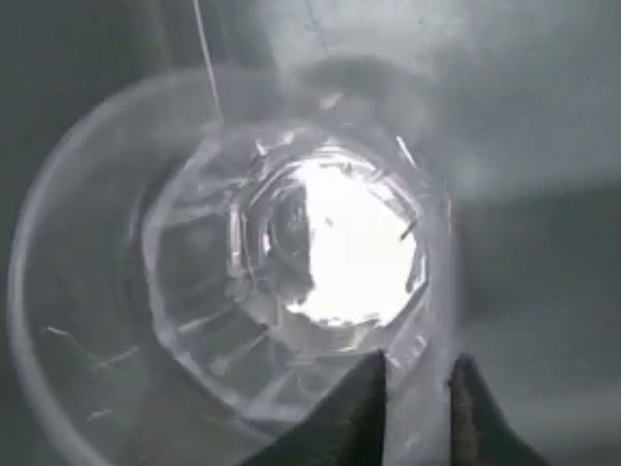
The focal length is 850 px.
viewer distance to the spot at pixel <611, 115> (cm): 21.6
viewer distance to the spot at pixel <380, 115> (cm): 23.1
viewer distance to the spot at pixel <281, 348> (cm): 24.3
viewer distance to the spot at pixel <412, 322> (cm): 23.8
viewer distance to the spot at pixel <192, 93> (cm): 24.0
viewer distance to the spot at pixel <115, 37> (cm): 23.7
